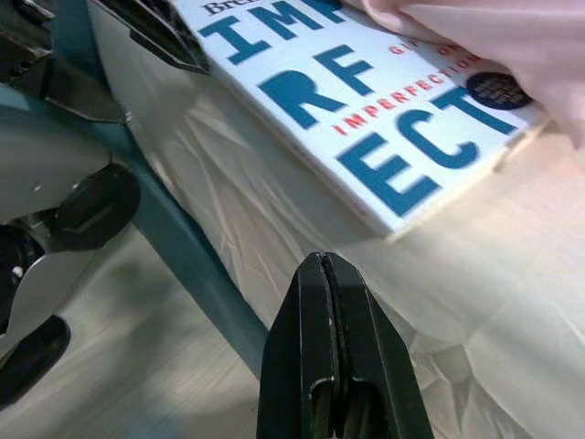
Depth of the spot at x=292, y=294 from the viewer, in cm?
8.3 cm.
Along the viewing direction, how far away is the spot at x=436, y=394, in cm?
19.4 cm.
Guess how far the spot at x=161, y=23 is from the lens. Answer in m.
0.187 m.
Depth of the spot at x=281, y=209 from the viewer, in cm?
23.4 cm.
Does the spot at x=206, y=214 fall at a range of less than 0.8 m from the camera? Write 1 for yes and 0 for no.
1
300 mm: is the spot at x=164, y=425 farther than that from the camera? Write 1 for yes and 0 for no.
1
